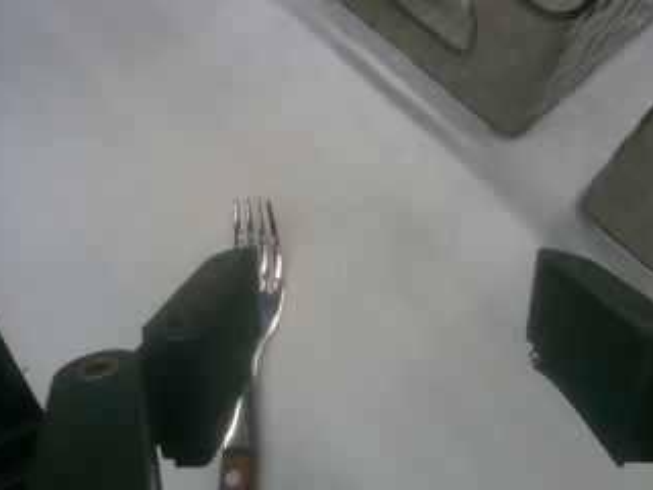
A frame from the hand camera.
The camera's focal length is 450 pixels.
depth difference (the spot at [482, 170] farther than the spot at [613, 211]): 4 cm
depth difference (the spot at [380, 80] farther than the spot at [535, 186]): 3 cm
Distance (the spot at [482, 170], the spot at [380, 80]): 7 cm
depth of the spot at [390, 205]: 21 cm
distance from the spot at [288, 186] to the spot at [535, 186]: 12 cm
